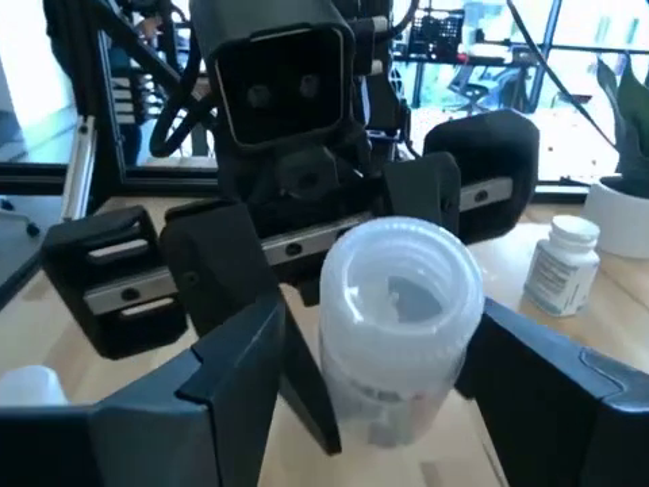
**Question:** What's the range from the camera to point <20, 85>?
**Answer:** roughly 3.226 metres

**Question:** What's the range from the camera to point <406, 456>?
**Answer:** roughly 0.267 metres

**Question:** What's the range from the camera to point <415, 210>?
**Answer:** roughly 0.146 metres

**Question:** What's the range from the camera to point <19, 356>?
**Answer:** roughly 0.337 metres

